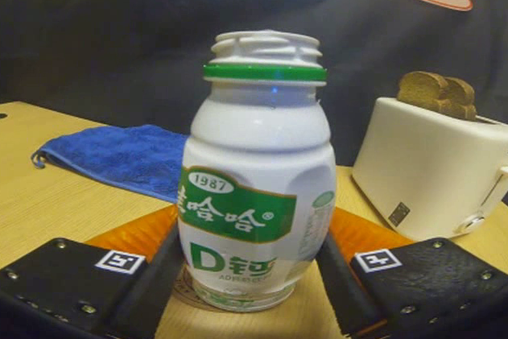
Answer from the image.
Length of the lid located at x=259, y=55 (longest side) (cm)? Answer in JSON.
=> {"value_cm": 3.6}
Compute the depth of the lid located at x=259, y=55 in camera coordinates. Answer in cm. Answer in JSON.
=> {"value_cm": 8.5}
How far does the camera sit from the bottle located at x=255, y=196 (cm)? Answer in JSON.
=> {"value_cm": 8.1}
